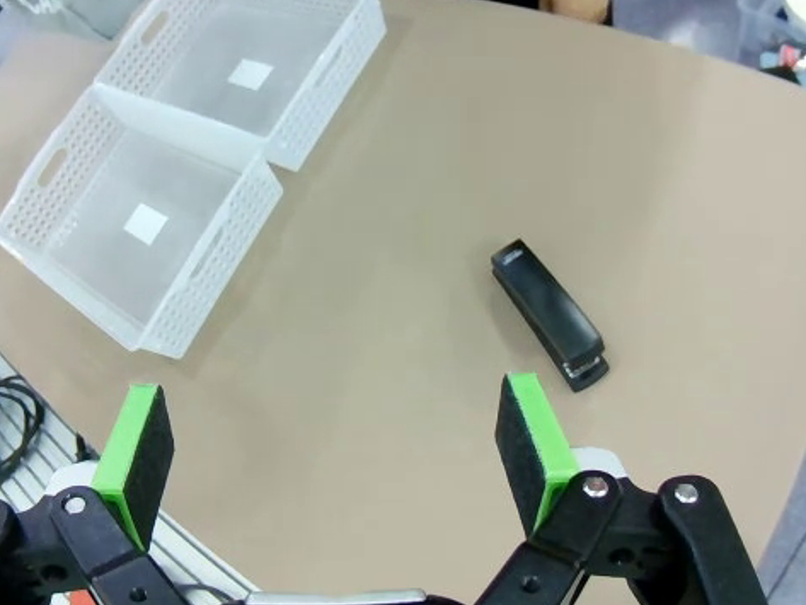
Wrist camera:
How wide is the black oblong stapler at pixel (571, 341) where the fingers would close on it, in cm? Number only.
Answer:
3.3
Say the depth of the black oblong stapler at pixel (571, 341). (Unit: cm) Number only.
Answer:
38.3
